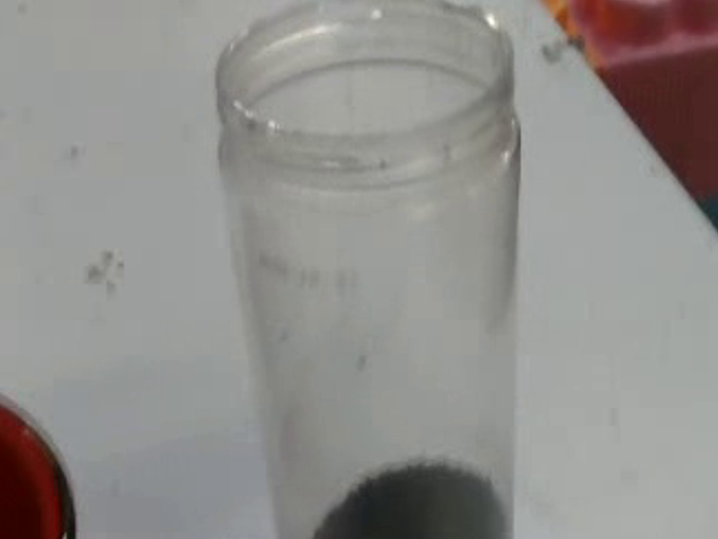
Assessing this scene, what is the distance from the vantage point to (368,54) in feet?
0.969

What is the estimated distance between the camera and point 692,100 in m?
1.149

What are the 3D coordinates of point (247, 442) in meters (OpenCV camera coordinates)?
(-0.038, 0.058, 0.446)

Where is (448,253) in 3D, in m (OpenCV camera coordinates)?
(0.019, -0.003, 0.281)

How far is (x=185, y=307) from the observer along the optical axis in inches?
19.95

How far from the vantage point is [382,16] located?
0.297 meters

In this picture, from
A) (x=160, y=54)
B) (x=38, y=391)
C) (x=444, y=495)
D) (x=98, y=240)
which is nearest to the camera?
(x=444, y=495)

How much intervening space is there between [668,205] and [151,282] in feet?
0.671

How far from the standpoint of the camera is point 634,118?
1149mm

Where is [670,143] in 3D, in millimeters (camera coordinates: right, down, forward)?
(266, -107, 1176)

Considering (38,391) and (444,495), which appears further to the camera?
(38,391)

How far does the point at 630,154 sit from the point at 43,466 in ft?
0.995

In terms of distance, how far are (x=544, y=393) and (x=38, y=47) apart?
0.351 meters

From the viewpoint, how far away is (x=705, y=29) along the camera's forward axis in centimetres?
111.9

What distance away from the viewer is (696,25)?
1118mm

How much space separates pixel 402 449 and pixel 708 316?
0.208 m

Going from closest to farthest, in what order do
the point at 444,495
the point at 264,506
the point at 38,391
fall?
the point at 444,495
the point at 264,506
the point at 38,391

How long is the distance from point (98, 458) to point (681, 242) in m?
0.233

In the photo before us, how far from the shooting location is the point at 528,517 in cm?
41.1

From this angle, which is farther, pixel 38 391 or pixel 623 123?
pixel 623 123

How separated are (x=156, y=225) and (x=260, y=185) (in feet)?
0.936

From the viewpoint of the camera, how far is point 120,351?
48.9 centimetres

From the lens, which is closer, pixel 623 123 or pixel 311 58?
pixel 311 58
